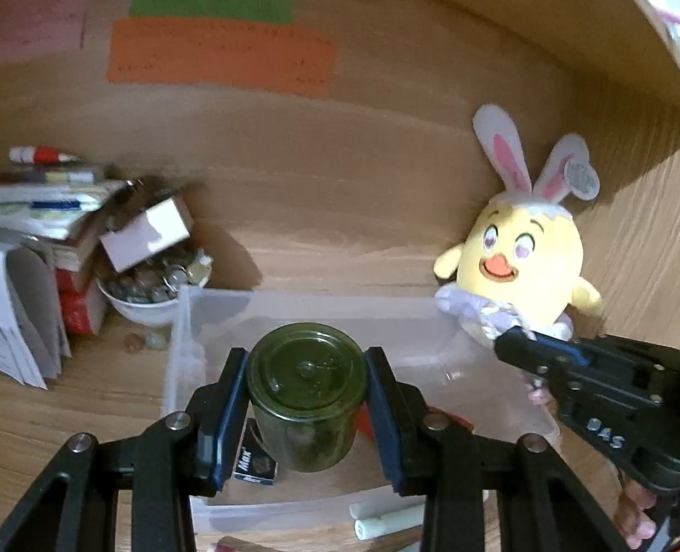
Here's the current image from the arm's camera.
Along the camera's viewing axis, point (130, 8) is 7.1 in out.
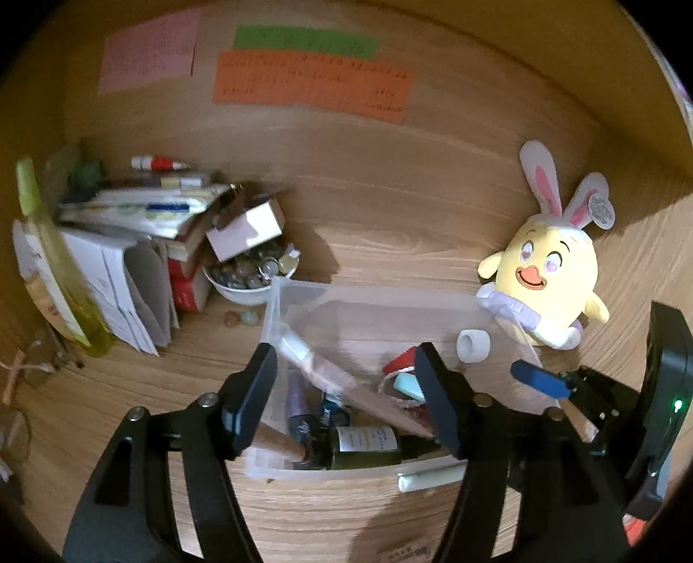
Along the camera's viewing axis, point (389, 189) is 12.0 in out.
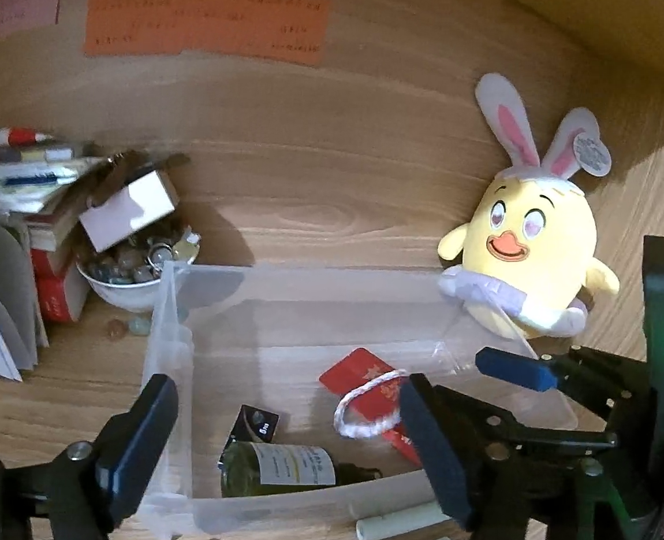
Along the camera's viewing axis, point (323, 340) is 11.6 in out.
